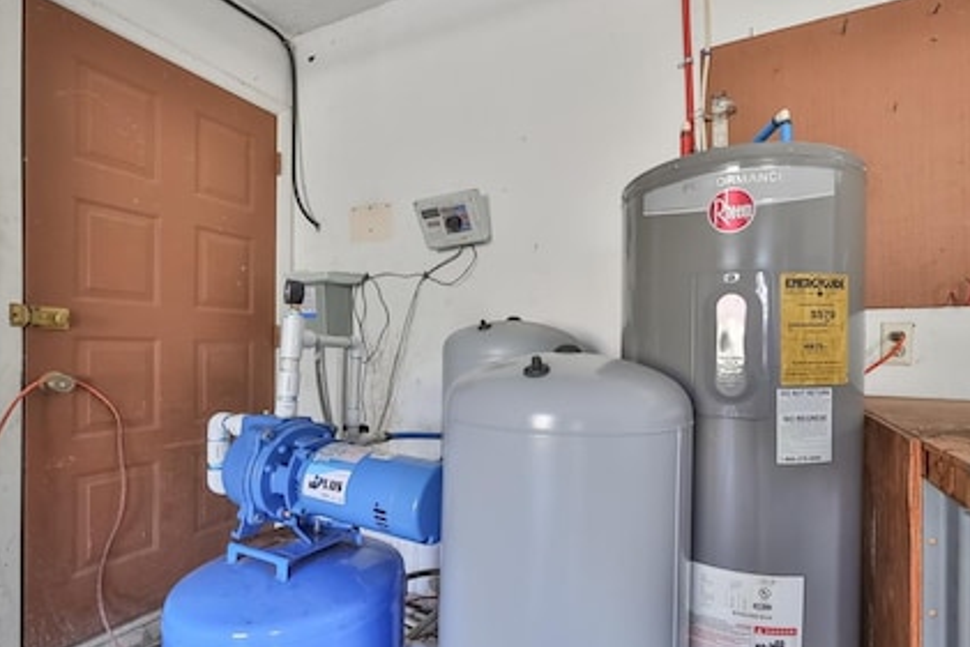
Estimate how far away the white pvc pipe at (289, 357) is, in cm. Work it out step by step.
Opposite edges: (294, 309), (283, 418)
Physical size ≈ 22.6 cm
Size in the image = √((294 - 283)² + (418 - 309)²) = 110 px
Focal length ≈ 530 px
Distance from the camera = focal length × physical size / size in the image = 530 × 22.6 / 110 = 108.9 cm
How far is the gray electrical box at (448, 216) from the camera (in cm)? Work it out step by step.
Opposite edges: (418, 225), (490, 210)
Physical size ≈ 25.3 cm
Size in the image = √((490 - 418)² + (225 - 210)²) = 74 px
Distance from the camera = focal length × physical size / size in the image = 530 × 25.3 / 74 = 181.2 cm
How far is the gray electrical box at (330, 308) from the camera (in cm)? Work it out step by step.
Opposite edges: (286, 281), (364, 281)
Physical size ≈ 26.5 cm
Size in the image = 364 - 286 = 78 px
Distance from the camera = focal length × physical size / size in the image = 530 × 26.5 / 78 = 180.1 cm
